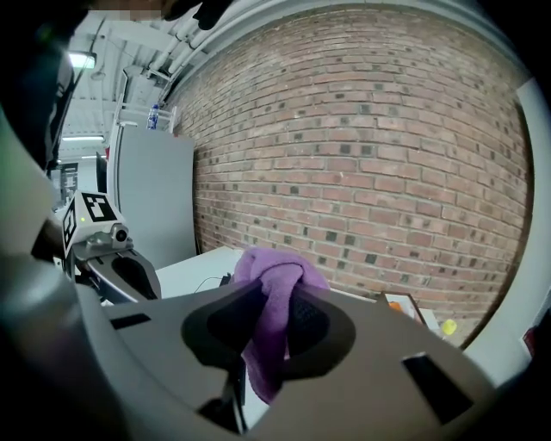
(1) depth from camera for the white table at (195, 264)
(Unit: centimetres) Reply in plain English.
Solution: The camera is separated from the white table at (195, 264) by 59.9 centimetres.
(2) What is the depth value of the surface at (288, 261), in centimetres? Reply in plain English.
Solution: Relative to the camera, the surface at (288, 261) sits at a depth of 10.3 centimetres.
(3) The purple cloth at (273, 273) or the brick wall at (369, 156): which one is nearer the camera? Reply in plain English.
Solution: Between the purple cloth at (273, 273) and the brick wall at (369, 156), the lens is nearest to the purple cloth.
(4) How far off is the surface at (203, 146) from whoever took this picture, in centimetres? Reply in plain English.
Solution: The depth of the surface at (203, 146) is 85.3 centimetres.
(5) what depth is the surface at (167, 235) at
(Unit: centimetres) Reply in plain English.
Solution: The z-distance from the camera to the surface at (167, 235) is 74.1 centimetres.
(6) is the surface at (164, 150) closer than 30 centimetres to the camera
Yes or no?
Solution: no
